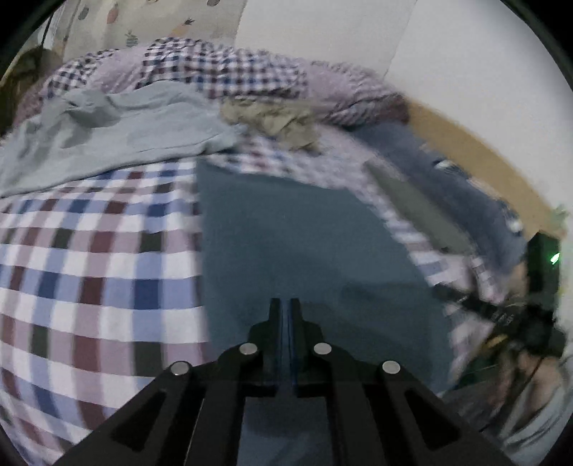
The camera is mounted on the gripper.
* **closer to camera (pixel (x=215, y=260) vs pixel (x=359, y=73)):** pixel (x=215, y=260)
* **pixel (x=208, y=278) observed depth (inches):** 6.5
* **farther item, pixel (x=197, y=228) vs pixel (x=225, y=93):** pixel (x=225, y=93)
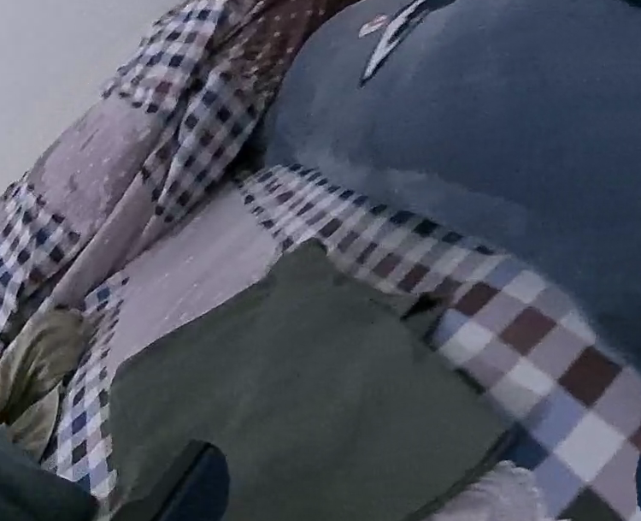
* **closer to camera (pixel (x=467, y=180) vs pixel (x=164, y=136)):** pixel (x=467, y=180)
* **pixel (x=470, y=319) observed depth (inches):** 11.6
* **farther item, pixel (x=112, y=401) vs pixel (x=468, y=228):** pixel (x=112, y=401)
